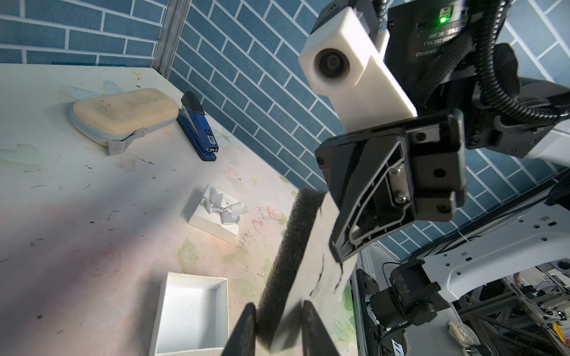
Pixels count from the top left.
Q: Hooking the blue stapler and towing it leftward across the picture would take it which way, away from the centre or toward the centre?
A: away from the centre
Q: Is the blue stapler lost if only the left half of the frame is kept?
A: no
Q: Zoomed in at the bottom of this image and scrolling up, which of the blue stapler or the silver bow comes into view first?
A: the silver bow
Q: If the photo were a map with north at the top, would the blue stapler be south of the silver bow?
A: no
